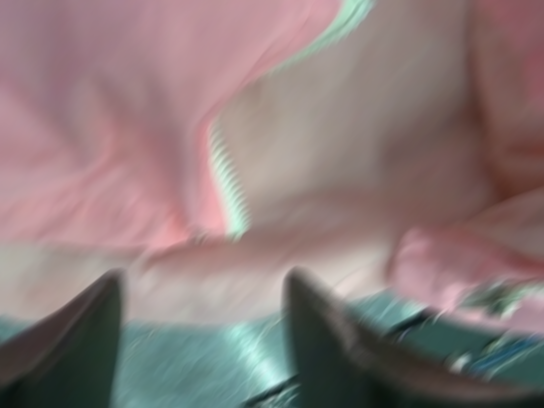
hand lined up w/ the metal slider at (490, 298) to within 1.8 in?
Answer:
no
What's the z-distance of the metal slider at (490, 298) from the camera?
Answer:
I'd estimate 6.4 in.
